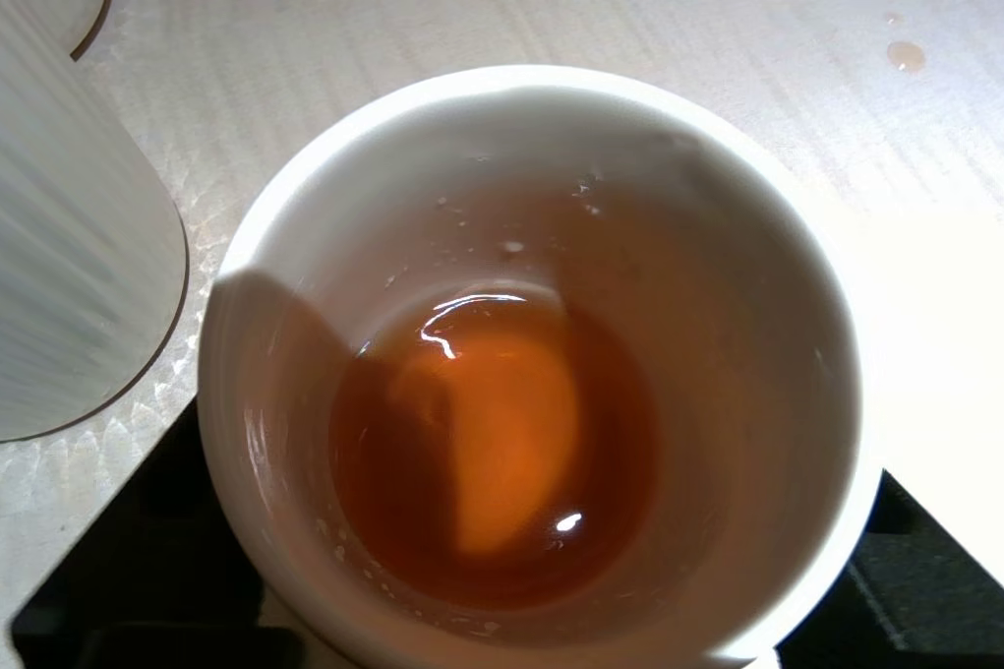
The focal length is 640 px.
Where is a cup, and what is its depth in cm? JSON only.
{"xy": [715, 288], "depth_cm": 11.0}
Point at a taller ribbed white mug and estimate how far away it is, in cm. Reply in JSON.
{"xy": [2, 252], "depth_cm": 12.0}
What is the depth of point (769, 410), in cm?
10.2
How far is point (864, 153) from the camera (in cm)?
21.4
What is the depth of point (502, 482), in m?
0.14
